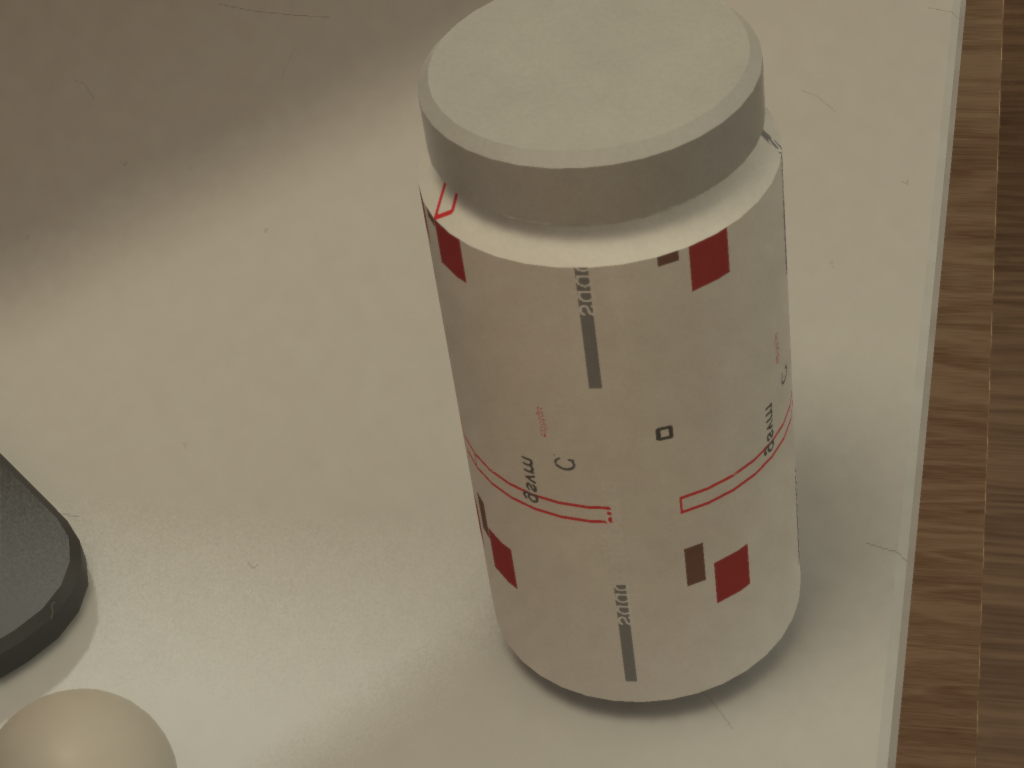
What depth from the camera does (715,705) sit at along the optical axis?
16.66 inches

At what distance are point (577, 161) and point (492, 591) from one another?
0.121 m

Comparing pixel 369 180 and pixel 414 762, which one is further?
pixel 369 180

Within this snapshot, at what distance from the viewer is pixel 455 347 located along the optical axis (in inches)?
15.10

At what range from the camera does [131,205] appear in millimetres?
580

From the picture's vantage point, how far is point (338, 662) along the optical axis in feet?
1.456

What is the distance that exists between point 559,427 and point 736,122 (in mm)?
63

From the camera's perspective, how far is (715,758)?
16.26 inches

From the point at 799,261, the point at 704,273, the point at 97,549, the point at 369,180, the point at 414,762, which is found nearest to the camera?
the point at 704,273

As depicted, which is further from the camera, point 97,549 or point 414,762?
point 97,549

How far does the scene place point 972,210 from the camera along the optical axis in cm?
78.7

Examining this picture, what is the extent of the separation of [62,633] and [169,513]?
0.040 metres

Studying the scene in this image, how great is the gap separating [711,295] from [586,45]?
48 mm

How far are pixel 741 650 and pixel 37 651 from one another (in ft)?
0.491

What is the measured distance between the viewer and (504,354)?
0.369m

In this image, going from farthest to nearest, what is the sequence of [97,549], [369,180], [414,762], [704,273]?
[369,180], [97,549], [414,762], [704,273]

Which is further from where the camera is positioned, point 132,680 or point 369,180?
point 369,180

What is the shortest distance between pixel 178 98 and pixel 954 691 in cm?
50.3

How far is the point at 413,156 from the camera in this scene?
582 mm

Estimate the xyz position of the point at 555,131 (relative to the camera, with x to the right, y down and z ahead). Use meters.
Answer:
(0.007, -0.041, 0.344)

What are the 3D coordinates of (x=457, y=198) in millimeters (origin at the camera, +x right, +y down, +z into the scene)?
(-9, -31, 361)

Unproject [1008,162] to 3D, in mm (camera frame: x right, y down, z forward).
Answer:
(439, -196, 1890)

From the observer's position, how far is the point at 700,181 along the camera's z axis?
0.347 m
